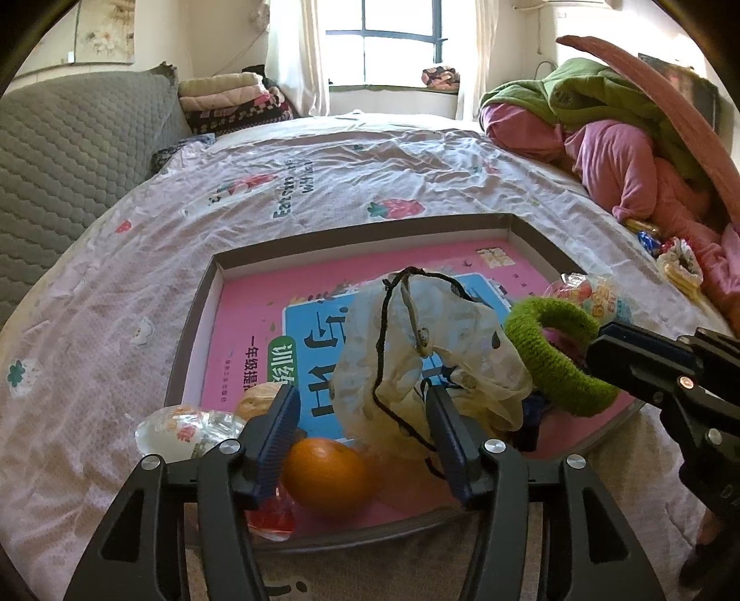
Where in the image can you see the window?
[384, 60]

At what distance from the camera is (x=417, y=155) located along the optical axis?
1.662 feet

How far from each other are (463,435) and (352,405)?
0.159ft

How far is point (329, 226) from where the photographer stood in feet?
1.02

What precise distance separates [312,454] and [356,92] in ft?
9.44

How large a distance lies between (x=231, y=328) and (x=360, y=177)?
0.33 m

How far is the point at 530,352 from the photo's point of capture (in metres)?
0.12

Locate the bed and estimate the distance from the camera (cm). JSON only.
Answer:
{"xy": [324, 185], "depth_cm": 39.1}

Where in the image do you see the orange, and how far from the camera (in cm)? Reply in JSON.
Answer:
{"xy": [326, 476], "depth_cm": 9.7}

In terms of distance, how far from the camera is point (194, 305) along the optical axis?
0.591 feet

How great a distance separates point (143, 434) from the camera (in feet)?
0.27

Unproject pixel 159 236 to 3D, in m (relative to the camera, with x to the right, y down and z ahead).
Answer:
(-0.285, -0.112, 0.307)

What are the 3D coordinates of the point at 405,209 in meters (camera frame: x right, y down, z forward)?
(0.050, -0.135, 0.339)

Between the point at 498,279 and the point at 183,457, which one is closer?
the point at 183,457

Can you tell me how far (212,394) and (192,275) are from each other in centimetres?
14.7

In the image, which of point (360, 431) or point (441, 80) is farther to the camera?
point (441, 80)

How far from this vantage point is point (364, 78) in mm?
2349

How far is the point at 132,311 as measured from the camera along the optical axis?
20.7 cm

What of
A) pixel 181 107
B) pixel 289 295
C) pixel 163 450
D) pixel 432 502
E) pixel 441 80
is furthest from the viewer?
pixel 441 80

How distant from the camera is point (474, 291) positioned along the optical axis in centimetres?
21.8
